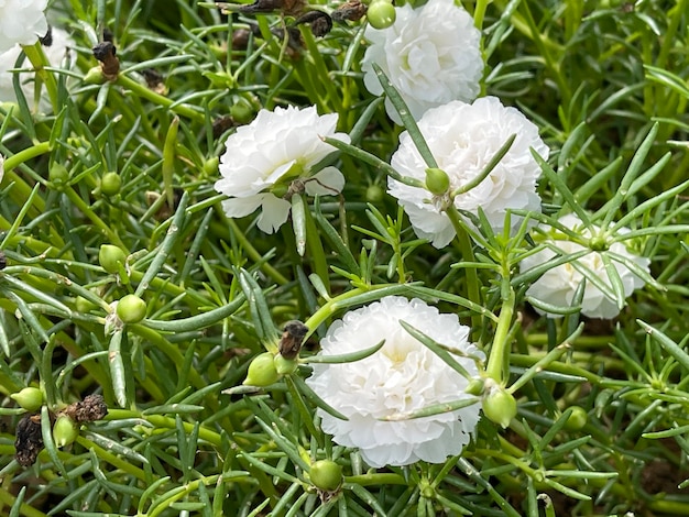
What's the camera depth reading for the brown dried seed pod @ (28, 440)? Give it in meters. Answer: 0.312
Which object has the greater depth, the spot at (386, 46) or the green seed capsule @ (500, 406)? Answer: spot at (386, 46)
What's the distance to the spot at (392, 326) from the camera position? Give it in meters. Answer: 0.296
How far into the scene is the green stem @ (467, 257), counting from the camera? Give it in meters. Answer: 0.319
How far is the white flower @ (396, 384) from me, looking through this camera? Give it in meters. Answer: 0.288
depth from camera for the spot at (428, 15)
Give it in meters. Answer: 0.345
